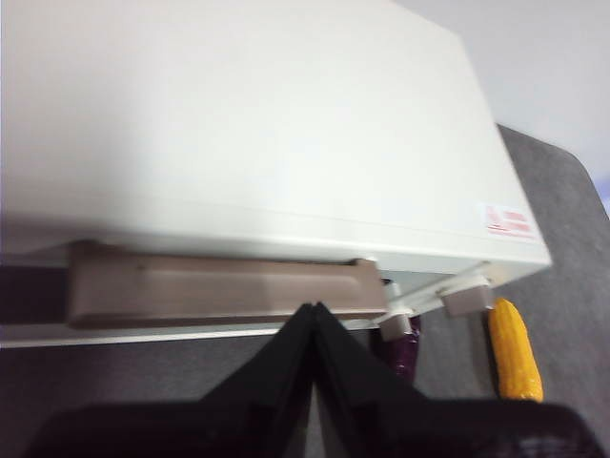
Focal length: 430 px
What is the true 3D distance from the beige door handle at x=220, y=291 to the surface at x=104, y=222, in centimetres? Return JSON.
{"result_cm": 4.8}
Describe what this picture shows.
A dark gripper is in front of a white box-like unit with a long brownish handle, with a yellow item and a dark purple item lying on a dark grey surface nearby.
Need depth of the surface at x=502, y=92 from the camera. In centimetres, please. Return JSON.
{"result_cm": 73.3}
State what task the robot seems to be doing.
The gripper seems to be reaching for the handle of a white appliance or cabinet to open or close it.
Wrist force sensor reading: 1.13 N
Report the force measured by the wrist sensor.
1.13 N
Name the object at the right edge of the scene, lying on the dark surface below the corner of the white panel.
A yellow, elongated vegetable or fruit
